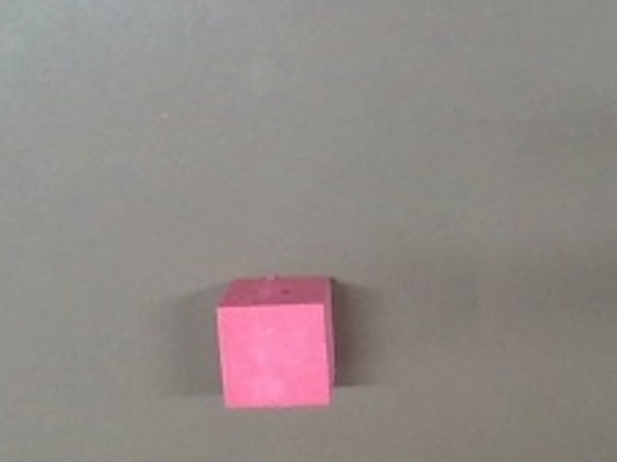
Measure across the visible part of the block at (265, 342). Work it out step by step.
Actual span: about 6.4 cm
Opposite edges: (218, 342), (332, 342)
Span in the image = 332 - 218 = 114 px
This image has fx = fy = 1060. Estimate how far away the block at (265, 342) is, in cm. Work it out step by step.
Distance from the camera = focal length * actual span / span in the image = 1060 * 6.4 / 114 = 59.5 cm
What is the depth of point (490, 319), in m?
0.64
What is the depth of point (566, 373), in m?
0.64
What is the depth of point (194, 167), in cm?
62.6
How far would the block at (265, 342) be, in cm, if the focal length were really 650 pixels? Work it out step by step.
Distance from the camera = focal length * actual span / span in the image = 650 * 6.4 / 114 = 36.5 cm
